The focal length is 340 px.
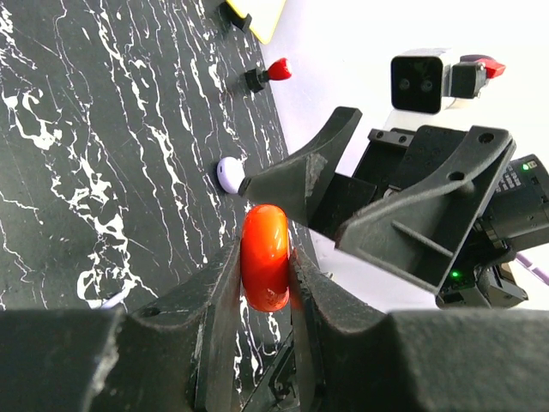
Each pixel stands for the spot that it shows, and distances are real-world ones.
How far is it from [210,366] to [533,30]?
2.438ft

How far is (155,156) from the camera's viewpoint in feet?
1.120

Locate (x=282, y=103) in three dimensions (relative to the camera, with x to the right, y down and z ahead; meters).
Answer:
(0.031, -0.228, 0.731)

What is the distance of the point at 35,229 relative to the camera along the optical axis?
220 mm

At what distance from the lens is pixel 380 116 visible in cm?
67.5

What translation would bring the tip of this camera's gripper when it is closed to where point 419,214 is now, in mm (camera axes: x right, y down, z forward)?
(84, -16, 32)

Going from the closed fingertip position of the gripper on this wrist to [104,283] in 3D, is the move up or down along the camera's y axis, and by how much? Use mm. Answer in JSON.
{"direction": "down", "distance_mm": 39}

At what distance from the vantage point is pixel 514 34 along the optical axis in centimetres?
56.8

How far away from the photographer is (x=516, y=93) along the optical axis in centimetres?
57.8

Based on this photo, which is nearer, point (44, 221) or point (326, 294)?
point (326, 294)

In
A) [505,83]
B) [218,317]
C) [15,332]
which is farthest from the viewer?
[505,83]

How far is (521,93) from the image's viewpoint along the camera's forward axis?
576mm

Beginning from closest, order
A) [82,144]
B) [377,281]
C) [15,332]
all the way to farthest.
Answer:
[15,332], [82,144], [377,281]

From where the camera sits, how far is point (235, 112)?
0.531 m

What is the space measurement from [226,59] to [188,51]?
11.4cm

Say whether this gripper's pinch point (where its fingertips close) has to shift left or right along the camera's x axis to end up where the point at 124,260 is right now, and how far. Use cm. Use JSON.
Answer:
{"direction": "left", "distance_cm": 11.8}

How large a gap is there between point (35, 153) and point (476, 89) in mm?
307

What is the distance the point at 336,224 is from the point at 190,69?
0.310 m

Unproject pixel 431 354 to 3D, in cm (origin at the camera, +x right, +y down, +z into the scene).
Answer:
(1.5, 1.4, 3.1)

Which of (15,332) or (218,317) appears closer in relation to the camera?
(15,332)

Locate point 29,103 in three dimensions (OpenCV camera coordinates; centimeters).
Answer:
(-16.9, -7.4, 23.4)

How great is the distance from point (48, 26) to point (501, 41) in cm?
67.4

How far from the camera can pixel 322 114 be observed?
718 mm

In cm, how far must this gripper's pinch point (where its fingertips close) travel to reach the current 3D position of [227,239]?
28.9

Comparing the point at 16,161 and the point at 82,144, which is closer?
the point at 16,161

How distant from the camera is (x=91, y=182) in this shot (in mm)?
267

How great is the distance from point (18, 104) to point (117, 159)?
84 millimetres
